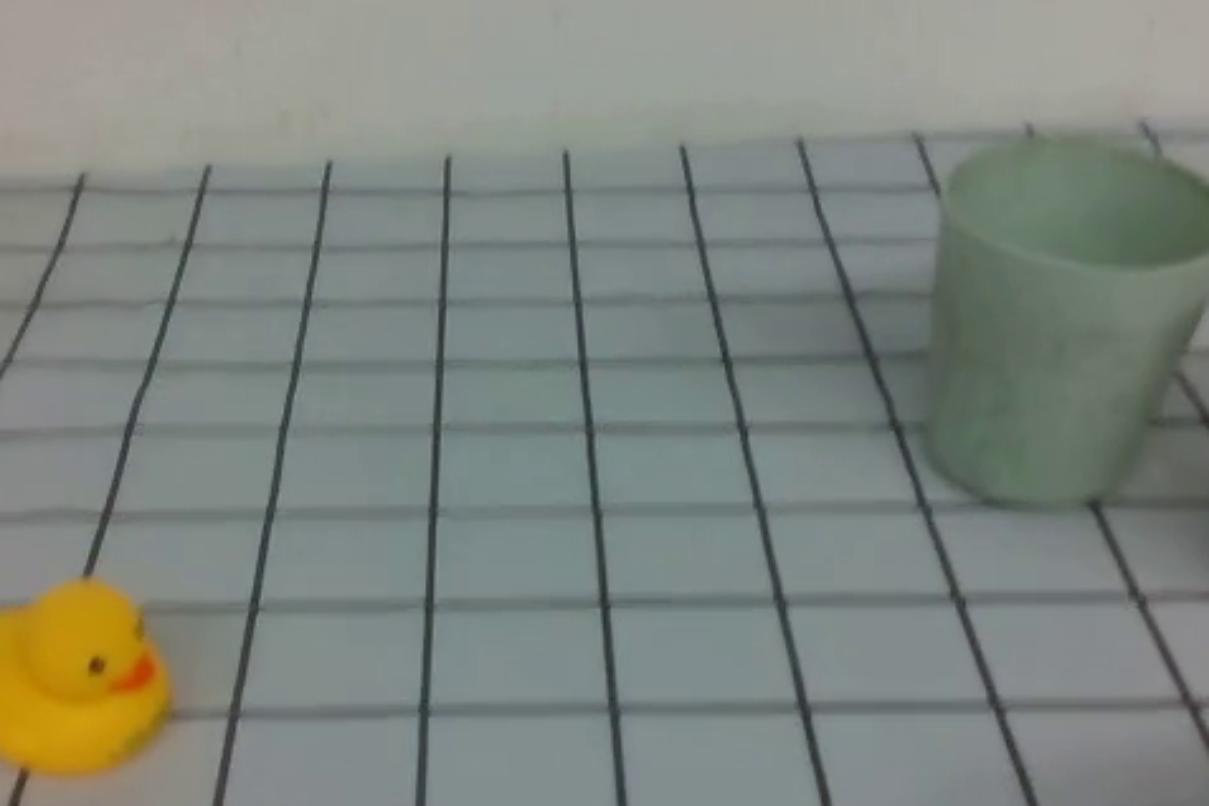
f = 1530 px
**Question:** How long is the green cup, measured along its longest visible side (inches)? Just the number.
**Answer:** 4.0

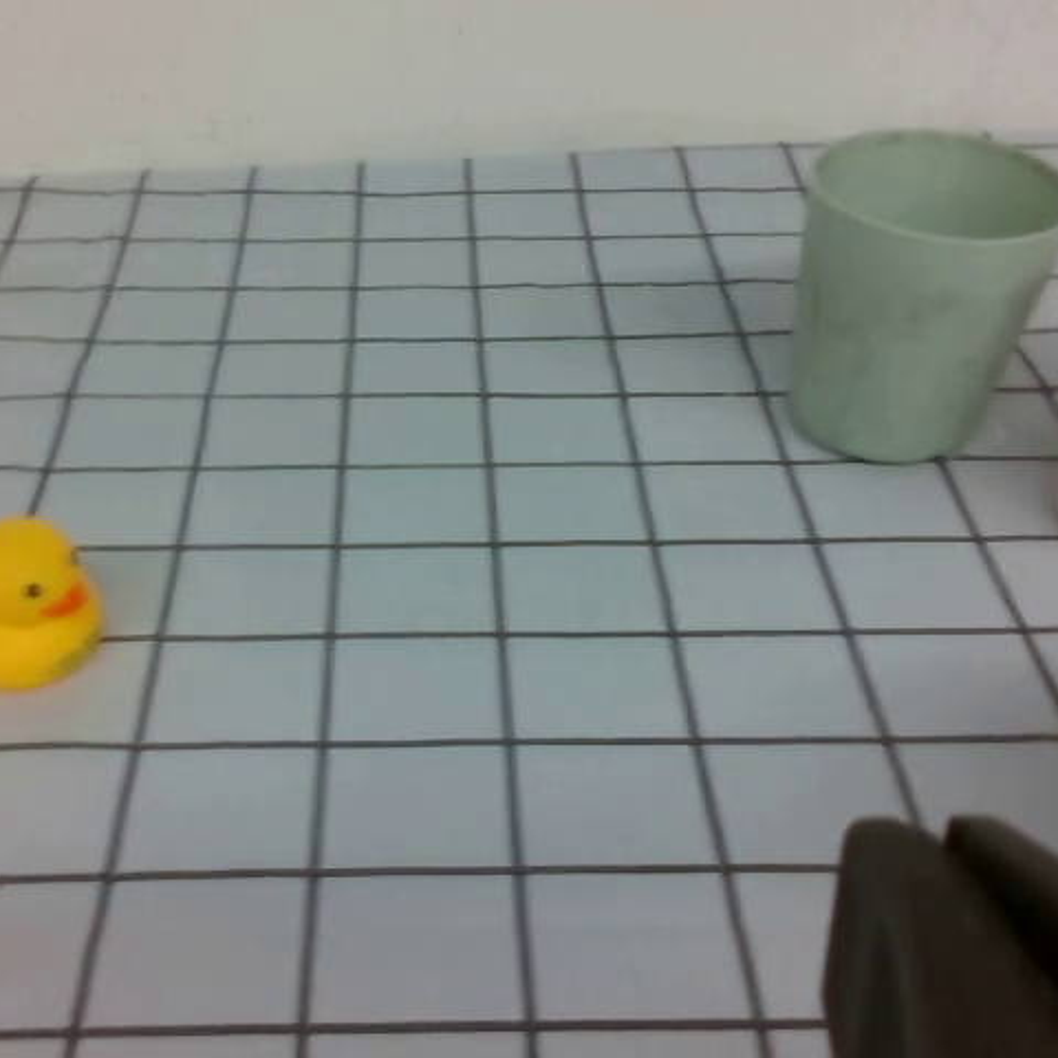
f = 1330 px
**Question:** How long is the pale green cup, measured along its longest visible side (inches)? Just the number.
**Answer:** 3.9

